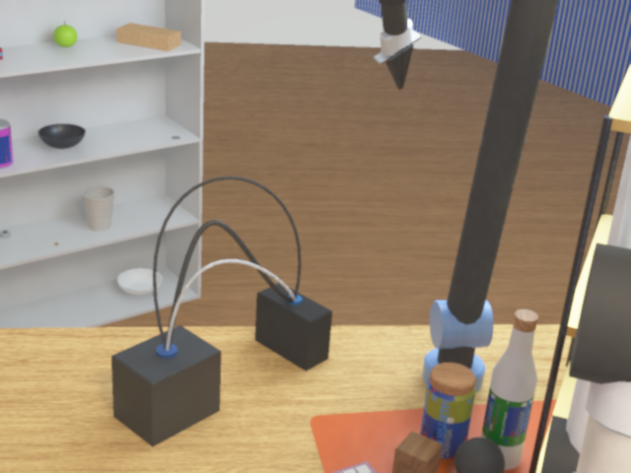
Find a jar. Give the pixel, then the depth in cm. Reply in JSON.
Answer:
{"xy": [449, 406], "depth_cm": 128.7}

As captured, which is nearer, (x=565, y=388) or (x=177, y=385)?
(x=177, y=385)

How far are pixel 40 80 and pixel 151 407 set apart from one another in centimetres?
152.8

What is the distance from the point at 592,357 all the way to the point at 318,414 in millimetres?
811

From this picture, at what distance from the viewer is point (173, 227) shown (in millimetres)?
2763

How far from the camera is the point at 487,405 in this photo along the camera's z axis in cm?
130.8

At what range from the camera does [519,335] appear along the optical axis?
4.086 ft

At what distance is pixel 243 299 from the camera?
2.941 meters

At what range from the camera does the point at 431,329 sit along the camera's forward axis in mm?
1482

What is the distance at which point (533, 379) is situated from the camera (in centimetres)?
126.9

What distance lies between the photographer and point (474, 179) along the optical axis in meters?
1.307

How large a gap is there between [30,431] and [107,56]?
4.438ft

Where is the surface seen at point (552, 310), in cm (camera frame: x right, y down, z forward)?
(74.0, 23.2, 300.0)

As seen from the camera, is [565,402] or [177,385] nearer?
[177,385]

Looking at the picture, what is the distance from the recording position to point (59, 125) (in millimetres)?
2615

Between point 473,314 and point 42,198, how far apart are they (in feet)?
5.440

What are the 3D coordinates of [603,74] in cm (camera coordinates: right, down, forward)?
(146.1, -82.2, 486.9)

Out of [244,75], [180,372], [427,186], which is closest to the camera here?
[180,372]

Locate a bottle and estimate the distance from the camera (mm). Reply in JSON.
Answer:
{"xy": [513, 391], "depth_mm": 1265}
